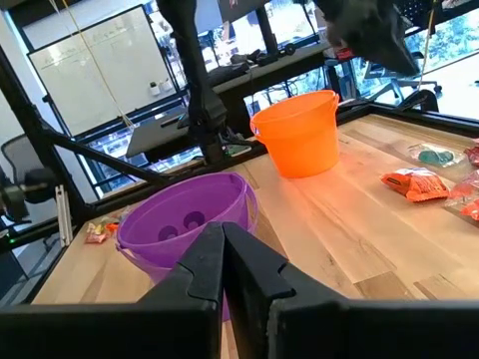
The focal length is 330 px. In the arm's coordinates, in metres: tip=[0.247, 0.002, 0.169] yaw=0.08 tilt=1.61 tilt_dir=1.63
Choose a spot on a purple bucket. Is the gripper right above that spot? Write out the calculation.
Purple bucket: at (162, 227)
Spot straight below the gripper: below the picture
Gap right in the picture ≈ -0.097 m
Gap up in the picture ≈ 0.271 m
Picture right, in the arm's axes = (cos(yaw), sin(yaw)) = (cos(0.08), sin(0.08)) = (0.997, 0.080)
Picture up, in the arm's axes = (-sin(yaw), cos(yaw)) = (-0.080, 0.997)
Move = gap right × picture right + gap up × picture up = -0.097 × (0.997, 0.080) + 0.271 × (-0.080, 0.997) = (-0.118, 0.262) m
Goal = tip + move = (0.247, 0.002) + (-0.118, 0.262) = (0.129, 0.264) m
Length of the move = √((-0.118)² + 0.262²) = 0.287 m
Lined up (within 0.02 m)? 0.287 ≥ 0.02, so no
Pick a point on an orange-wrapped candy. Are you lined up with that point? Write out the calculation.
Orange-wrapped candy: at (414, 182)
Spot straight below the gripper: below the picture
Gap right in the picture ≈ 0.208 m
Gap up in the picture ≈ 0.268 m
Picture right, in the arm's axes = (cos(yaw), sin(yaw)) = (cos(0.08), sin(0.08)) = (0.997, 0.080)
Picture up, in the arm's axes = (-sin(yaw), cos(yaw)) = (-0.080, 0.997)
Move = gap right × picture right + gap up × picture up = 0.208 × (0.997, 0.080) + 0.268 × (-0.080, 0.997) = (0.186, 0.284) m
Goal = tip + move = (0.247, 0.002) + (0.186, 0.284) = (0.433, 0.286) m
Length of the move = √(0.186² + 0.284²) = 0.339 m
Lined up (within 0.02 m)? 0.339 ≥ 0.02, so no
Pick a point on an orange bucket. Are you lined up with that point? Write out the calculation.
Orange bucket: at (292, 126)
Spot straight below the gripper: below the picture
Gap right in the picture ≈ 0.123 m
Gap up in the picture ≈ 0.419 m
Picture right, in the arm's axes = (cos(yaw), sin(yaw)) = (cos(0.08), sin(0.08)) = (0.997, 0.080)
Picture up, in the arm's axes = (-sin(yaw), cos(yaw)) = (-0.080, 0.997)
Move = gap right × picture right + gap up × picture up = 0.123 × (0.997, 0.080) + 0.419 × (-0.080, 0.997) = (0.089, 0.428) m
Goal = tip + move = (0.247, 0.002) + (0.089, 0.428) = (0.336, 0.430) m
Length of the move = √(0.089² + 0.428²) = 0.437 m
Lined up (within 0.02 m)? 0.437 ≥ 0.02, so no
